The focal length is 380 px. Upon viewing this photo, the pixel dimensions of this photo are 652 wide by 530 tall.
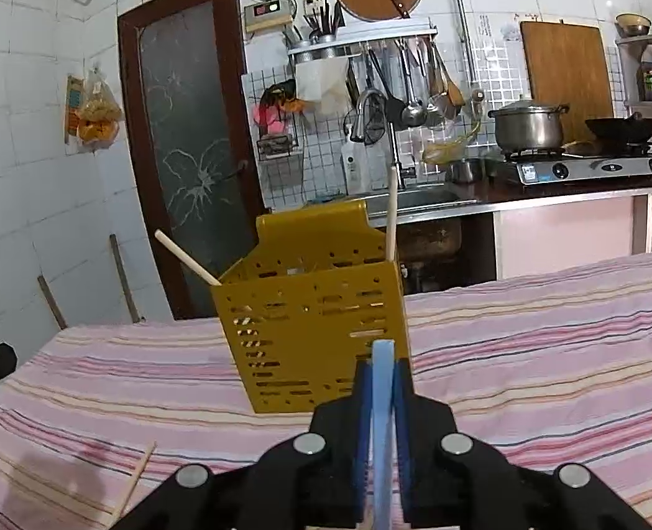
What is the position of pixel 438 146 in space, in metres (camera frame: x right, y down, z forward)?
(0.443, -0.480, 1.446)

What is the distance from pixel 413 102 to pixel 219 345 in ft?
3.966

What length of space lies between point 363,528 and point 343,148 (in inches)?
56.25

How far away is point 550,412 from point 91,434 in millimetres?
440

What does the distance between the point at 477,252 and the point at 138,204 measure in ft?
5.113

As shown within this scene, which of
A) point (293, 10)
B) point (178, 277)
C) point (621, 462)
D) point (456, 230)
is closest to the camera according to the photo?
point (621, 462)

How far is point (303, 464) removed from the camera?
0.073m

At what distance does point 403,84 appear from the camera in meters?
1.362

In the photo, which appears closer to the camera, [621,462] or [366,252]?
[621,462]

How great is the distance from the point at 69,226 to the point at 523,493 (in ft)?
6.208

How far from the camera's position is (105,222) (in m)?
1.750

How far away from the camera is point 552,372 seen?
0.932ft

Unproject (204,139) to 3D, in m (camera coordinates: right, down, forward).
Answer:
(-0.563, -0.560, 1.615)

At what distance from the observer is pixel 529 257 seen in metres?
1.053

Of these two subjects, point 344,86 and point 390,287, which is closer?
point 390,287

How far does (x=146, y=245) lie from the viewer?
1799 mm

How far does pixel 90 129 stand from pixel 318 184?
116.1cm

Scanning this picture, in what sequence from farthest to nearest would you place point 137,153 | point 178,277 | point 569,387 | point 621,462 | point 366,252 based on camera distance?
point 178,277 > point 137,153 > point 366,252 > point 569,387 > point 621,462

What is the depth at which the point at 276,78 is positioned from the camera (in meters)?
1.473

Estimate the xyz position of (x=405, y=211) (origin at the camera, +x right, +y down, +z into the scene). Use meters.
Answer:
(0.221, -0.151, 1.052)

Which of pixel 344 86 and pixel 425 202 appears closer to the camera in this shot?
pixel 425 202

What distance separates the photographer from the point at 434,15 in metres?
1.316

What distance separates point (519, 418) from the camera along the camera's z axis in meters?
0.249
